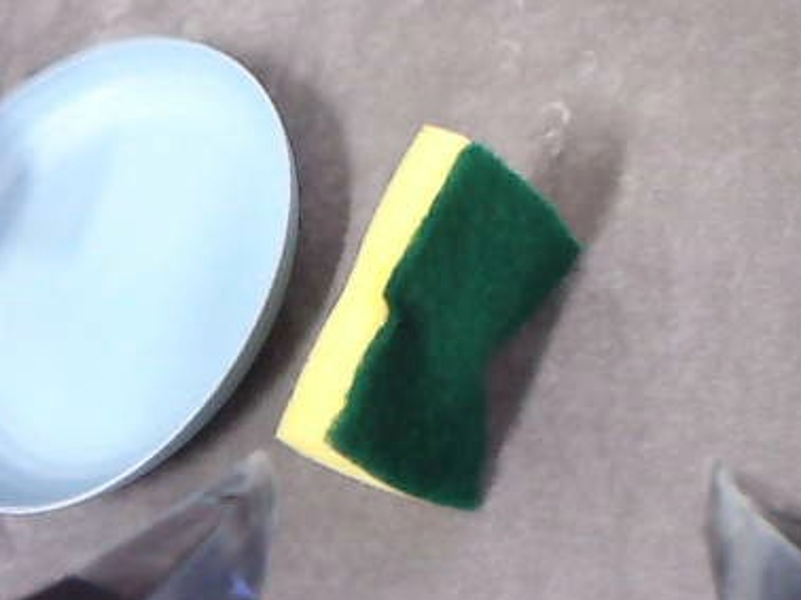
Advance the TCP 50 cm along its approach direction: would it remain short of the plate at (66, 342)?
No.
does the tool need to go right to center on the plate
No.
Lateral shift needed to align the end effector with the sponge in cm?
0.8 cm left.
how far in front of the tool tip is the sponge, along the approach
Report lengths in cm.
~15.3 cm.
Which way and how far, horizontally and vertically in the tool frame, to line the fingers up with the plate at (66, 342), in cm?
17.7 cm left / 8.9 cm down.
